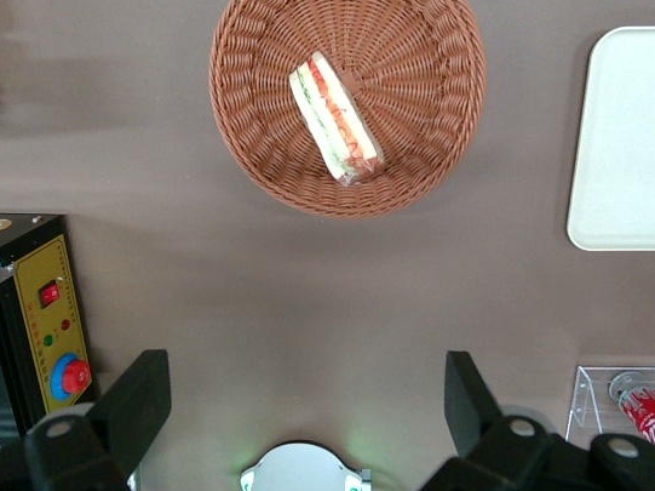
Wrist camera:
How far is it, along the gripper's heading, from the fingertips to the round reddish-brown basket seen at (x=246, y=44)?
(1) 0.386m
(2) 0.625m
1
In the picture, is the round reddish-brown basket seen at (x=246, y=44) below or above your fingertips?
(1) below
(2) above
2
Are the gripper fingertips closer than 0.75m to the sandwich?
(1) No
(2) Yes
2
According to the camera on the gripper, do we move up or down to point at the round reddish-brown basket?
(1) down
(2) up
2
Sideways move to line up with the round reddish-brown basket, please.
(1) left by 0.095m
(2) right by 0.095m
1
